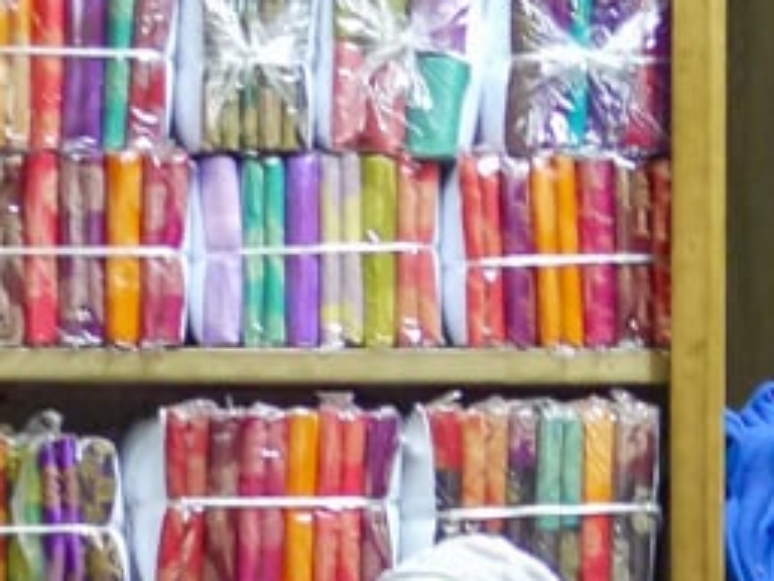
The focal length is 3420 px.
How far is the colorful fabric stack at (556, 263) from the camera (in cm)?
386.5
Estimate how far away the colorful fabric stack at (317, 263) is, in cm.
385.9
